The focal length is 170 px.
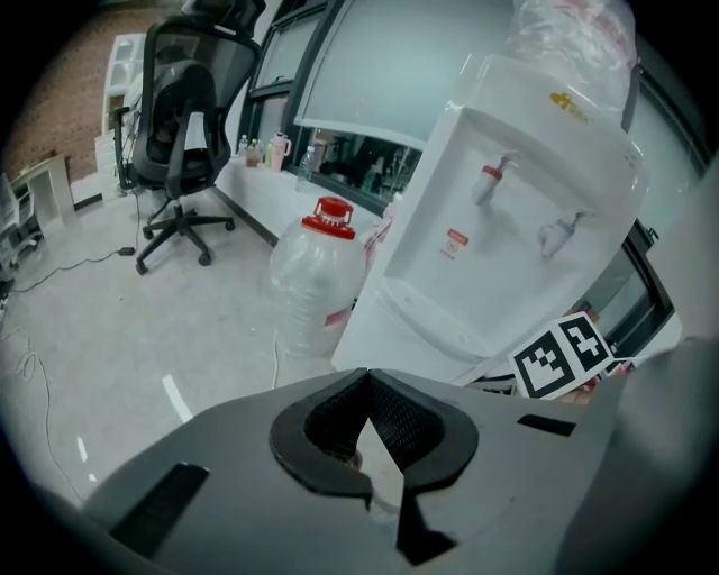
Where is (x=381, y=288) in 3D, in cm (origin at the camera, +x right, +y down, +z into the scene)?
(3.3, 0.3, 31.1)

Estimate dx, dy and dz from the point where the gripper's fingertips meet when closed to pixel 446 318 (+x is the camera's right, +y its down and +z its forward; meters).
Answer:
(0.137, 0.002, 0.167)

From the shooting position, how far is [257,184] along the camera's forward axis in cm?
87.6

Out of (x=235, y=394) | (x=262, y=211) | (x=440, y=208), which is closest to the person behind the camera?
(x=440, y=208)

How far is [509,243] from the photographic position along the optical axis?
0.188 m

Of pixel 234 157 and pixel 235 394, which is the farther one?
pixel 234 157

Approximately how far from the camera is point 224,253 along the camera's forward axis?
0.807 meters

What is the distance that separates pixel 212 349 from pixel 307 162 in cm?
88.6

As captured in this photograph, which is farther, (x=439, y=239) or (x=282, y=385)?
(x=282, y=385)

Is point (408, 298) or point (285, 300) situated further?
point (285, 300)

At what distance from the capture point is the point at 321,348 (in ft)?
1.886

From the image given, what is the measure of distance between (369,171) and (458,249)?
93.6 cm

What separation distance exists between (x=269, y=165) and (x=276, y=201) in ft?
1.676

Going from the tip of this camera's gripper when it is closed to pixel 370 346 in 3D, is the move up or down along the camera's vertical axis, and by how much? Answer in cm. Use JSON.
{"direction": "down", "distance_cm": 9.9}

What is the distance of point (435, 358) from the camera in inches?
13.02

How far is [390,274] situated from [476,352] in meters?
0.203

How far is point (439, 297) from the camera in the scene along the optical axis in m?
0.284

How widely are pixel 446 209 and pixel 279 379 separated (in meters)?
0.646

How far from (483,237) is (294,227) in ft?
1.211

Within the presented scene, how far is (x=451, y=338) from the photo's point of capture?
25.0 centimetres

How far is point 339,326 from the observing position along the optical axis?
21.02 inches

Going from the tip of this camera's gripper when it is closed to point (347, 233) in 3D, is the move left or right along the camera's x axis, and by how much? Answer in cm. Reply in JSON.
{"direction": "left", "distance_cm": 3.9}

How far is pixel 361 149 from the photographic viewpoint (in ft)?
2.834

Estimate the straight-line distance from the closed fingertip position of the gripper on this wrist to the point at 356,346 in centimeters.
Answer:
35.2

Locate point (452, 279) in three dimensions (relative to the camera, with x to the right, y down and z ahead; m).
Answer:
(0.146, -0.012, 0.261)

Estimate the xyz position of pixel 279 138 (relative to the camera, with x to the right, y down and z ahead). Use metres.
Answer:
(-0.552, -0.972, 0.834)

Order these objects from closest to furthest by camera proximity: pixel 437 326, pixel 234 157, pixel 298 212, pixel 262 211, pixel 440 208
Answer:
pixel 440 208, pixel 437 326, pixel 298 212, pixel 262 211, pixel 234 157
